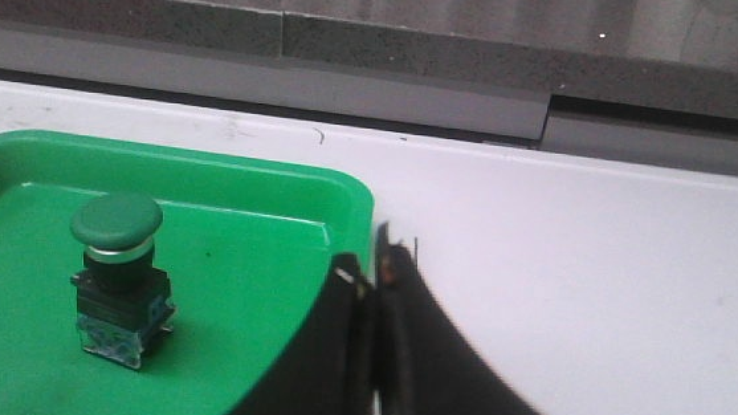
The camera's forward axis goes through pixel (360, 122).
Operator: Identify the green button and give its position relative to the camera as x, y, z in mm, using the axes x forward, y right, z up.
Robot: (290, -107, -43)
